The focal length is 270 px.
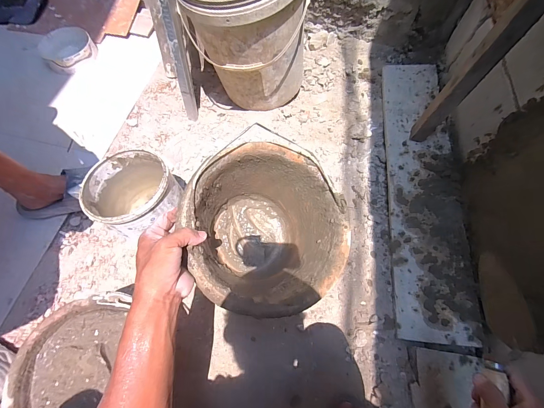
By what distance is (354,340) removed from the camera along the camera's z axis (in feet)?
1.940

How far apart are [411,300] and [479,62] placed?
1.735 ft

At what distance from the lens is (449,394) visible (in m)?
0.523

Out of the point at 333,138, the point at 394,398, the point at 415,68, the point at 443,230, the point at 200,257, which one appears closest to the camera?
the point at 200,257

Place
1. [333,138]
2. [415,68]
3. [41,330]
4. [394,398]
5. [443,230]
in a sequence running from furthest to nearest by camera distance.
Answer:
[415,68]
[333,138]
[443,230]
[394,398]
[41,330]

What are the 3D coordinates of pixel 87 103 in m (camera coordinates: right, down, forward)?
(-0.609, -0.333, 0.885)

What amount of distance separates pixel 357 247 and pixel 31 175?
793 mm

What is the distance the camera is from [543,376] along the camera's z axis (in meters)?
0.434

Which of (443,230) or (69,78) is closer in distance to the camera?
(443,230)

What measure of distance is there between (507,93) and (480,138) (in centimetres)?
11.2

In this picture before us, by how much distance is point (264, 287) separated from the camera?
41.7 cm

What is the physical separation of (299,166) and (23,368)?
0.561m

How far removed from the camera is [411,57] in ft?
3.097

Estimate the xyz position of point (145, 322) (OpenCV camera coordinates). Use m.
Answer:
(-0.134, 0.126, 0.284)

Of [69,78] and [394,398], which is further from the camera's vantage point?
[69,78]

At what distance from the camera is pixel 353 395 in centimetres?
53.6

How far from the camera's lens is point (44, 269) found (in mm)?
679

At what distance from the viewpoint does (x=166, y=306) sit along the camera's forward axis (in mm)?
298

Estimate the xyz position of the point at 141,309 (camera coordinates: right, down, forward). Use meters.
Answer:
(-0.138, 0.112, 0.284)

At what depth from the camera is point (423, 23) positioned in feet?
2.818

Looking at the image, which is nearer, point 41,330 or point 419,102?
point 41,330

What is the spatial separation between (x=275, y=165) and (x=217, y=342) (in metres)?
0.411

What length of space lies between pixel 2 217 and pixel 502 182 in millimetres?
1200
